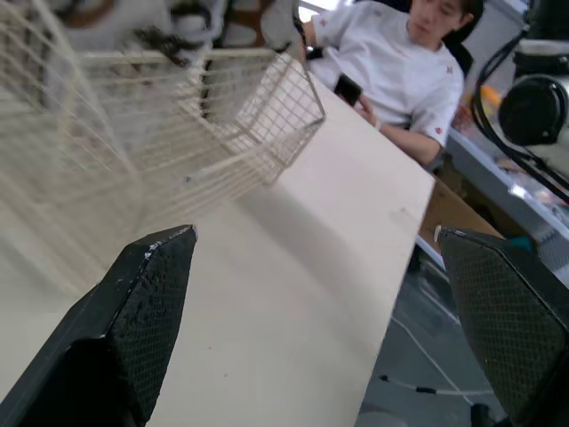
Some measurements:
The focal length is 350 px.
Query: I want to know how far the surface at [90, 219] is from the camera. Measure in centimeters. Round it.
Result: 27 centimeters
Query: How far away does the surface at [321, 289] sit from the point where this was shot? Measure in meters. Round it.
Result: 0.36 meters
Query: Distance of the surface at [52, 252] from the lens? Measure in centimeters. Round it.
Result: 24 centimeters
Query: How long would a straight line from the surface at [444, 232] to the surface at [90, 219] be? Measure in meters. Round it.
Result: 0.27 meters
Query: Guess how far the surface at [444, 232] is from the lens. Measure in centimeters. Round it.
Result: 10 centimeters
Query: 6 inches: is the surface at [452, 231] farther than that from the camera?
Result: no
